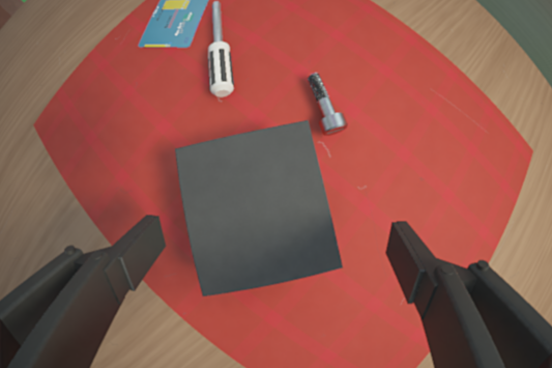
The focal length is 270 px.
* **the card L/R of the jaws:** left
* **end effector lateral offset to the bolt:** right by 3.0 centimetres
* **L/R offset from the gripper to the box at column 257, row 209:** left by 0.9 centimetres
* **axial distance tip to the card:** 14.5 centimetres
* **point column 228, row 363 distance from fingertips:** 13.0 centimetres
